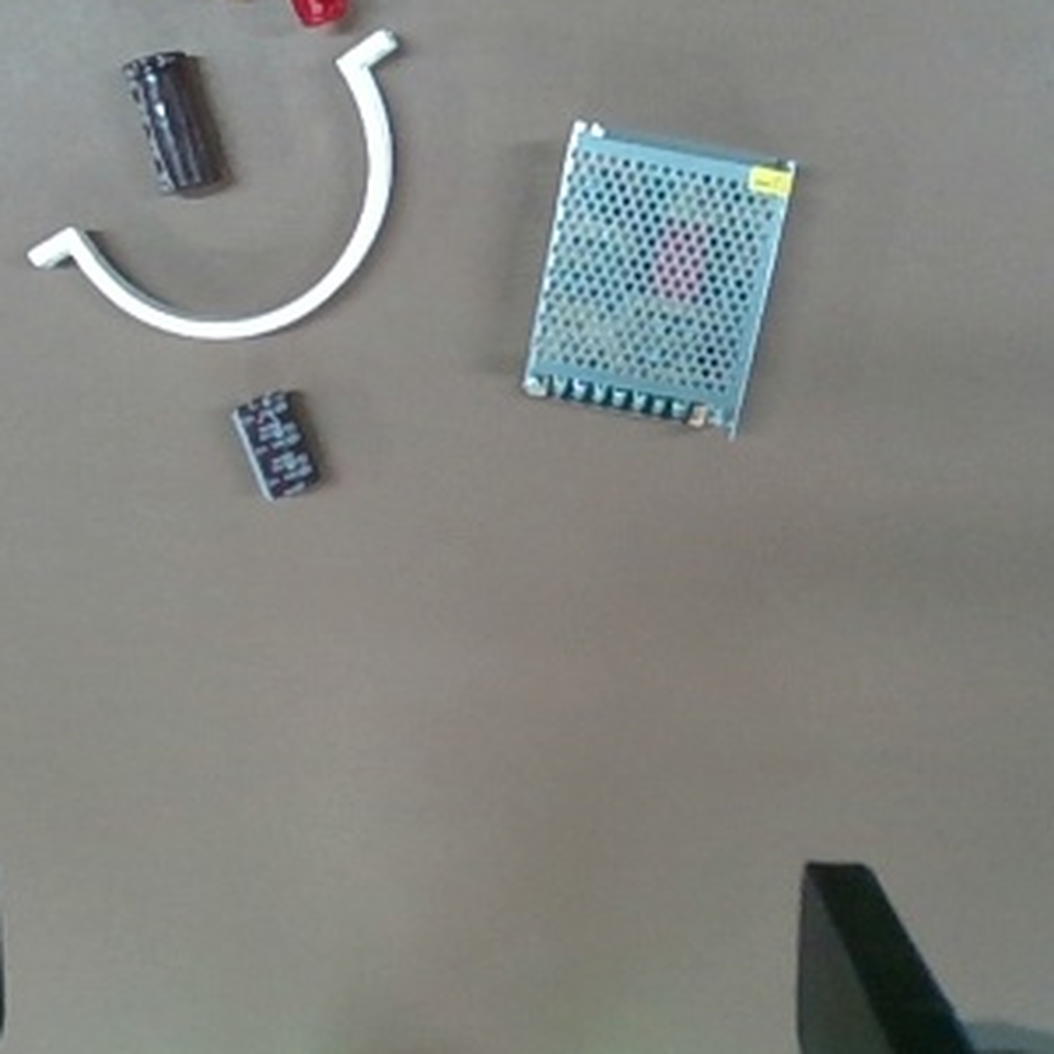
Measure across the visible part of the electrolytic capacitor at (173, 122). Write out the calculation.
Actual span ≈ 6.4 cm
Edge pixels: (153, 53), (194, 191)
Span in pixels = √((194 − 153)² + (191 − 53)²) = 144 px
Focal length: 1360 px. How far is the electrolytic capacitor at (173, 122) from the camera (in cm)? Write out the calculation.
Depth = focal length × actual span / span in pixels = 1360 × 6.4 / 144 = 60.4 cm
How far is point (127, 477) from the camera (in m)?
0.68
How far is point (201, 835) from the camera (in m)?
0.72
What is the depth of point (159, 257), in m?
0.66
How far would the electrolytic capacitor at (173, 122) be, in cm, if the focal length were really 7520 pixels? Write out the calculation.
Depth = focal length × actual span / span in pixels = 7520 × 6.4 / 144 = 334.2 cm
